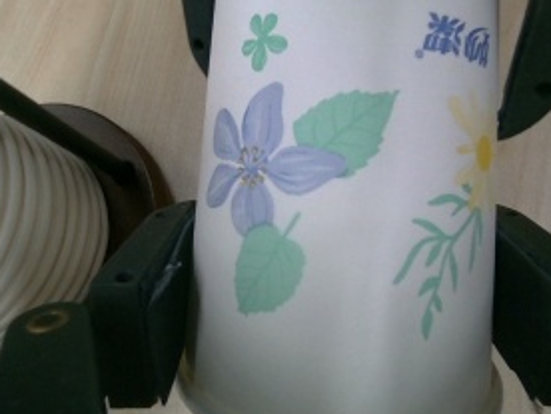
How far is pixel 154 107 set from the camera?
171 mm

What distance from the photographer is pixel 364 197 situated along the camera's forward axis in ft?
0.164

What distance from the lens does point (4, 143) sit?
11.1 centimetres

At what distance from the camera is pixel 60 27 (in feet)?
0.628

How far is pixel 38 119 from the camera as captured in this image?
0.352 ft

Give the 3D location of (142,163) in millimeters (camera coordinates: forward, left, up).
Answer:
(150, 45, 15)

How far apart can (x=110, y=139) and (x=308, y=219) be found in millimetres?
122

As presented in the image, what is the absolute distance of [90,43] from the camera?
0.185m

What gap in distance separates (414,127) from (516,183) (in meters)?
0.101

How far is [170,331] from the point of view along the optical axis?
63 mm

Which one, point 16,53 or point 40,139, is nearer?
point 40,139

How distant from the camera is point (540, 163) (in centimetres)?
13.3

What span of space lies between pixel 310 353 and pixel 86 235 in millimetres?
106

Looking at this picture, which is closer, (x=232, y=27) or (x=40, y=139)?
(x=232, y=27)

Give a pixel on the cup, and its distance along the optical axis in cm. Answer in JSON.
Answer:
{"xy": [346, 193], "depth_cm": 5.0}

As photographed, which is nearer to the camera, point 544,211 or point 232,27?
point 232,27

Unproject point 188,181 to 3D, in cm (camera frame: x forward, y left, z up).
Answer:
(15.9, 3.2, 1.0)

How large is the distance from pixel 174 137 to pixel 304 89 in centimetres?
12.2
